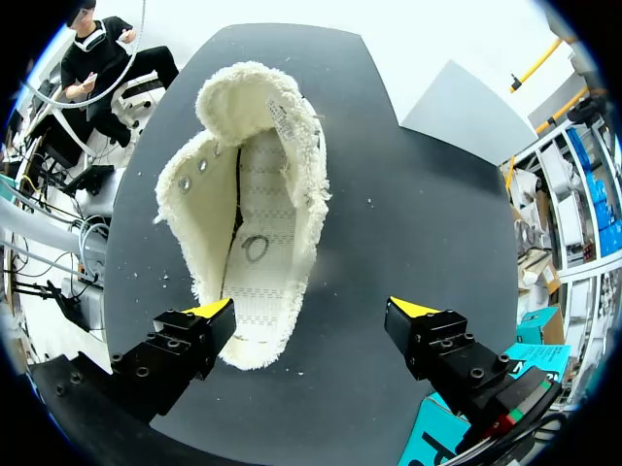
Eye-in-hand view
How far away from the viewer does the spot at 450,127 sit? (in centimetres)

23.8 centimetres.

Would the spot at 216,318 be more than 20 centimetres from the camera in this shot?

No.

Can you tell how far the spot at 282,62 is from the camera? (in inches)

10.4 inches.

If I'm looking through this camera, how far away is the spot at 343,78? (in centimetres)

27.1 centimetres.

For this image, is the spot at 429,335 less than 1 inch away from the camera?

No.

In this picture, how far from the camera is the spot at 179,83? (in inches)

8.9 inches.

